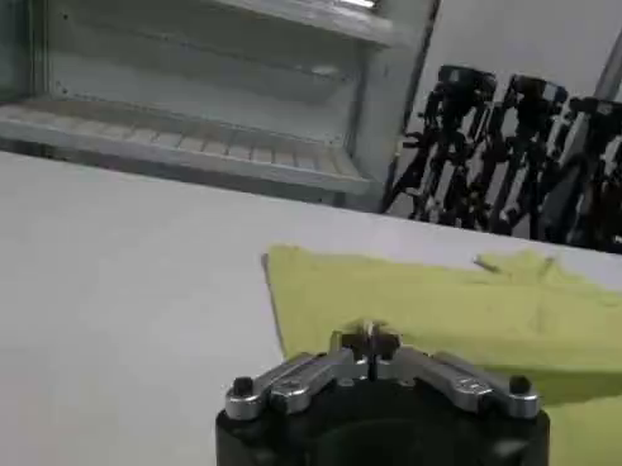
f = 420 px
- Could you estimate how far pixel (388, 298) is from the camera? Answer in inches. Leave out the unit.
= 16.6
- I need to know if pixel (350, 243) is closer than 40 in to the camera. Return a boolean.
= True
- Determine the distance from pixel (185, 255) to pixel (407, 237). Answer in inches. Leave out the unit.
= 12.0
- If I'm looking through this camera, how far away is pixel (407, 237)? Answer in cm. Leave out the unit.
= 58.4
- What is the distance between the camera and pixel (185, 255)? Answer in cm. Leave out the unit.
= 43.0
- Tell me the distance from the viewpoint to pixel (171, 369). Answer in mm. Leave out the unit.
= 288
